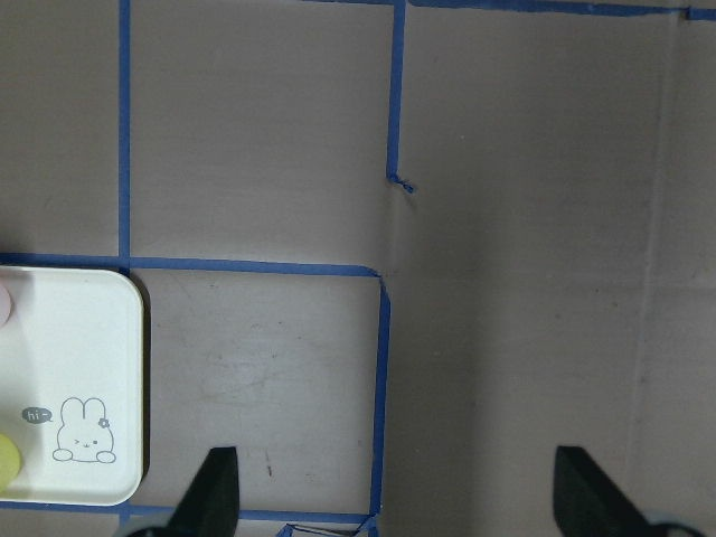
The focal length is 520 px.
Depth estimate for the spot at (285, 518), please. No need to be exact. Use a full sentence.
Measured from the camera, the spot at (285, 518) is 0.50 m away.

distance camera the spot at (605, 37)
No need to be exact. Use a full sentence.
The camera's distance to the spot at (605, 37) comes out to 0.46 m.

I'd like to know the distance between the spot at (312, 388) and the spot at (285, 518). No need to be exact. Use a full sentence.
Measured point to point, the spot at (312, 388) and the spot at (285, 518) are 0.13 m apart.

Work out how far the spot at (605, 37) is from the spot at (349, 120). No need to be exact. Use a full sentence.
The straight-line distance between the spot at (605, 37) and the spot at (349, 120) is 0.24 m.

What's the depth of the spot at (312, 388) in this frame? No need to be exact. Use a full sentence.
From where the picture was taken, the spot at (312, 388) is about 0.49 m away.

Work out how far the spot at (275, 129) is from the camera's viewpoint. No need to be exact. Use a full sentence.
From where the picture was taken, the spot at (275, 129) is about 0.46 m away.

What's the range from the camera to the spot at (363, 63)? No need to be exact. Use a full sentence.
The camera's distance to the spot at (363, 63) comes out to 0.46 m.

